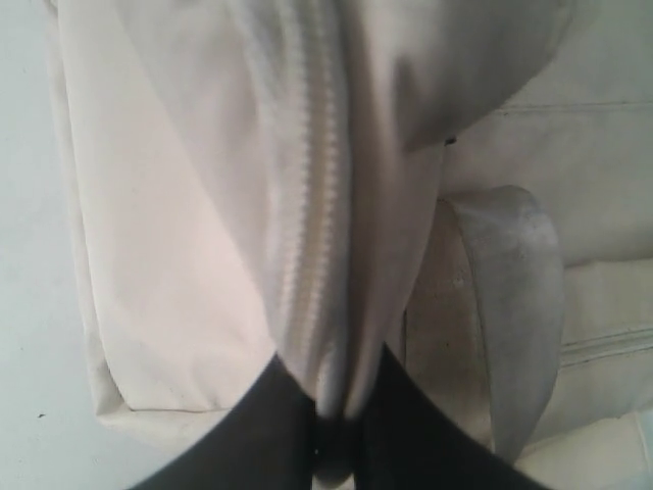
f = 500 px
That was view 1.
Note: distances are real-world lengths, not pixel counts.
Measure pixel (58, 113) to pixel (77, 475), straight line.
7 inches

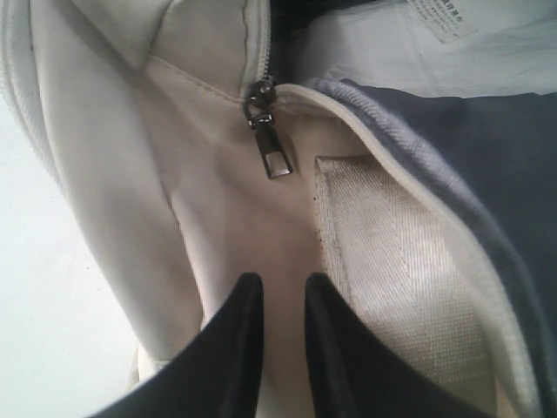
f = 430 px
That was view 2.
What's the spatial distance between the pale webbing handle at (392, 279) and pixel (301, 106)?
3 inches

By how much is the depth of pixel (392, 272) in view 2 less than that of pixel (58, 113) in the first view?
4 inches

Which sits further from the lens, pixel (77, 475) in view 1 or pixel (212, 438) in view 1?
pixel (77, 475) in view 1

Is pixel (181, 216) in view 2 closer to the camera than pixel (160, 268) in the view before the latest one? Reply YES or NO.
YES

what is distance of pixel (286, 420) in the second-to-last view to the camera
3 inches

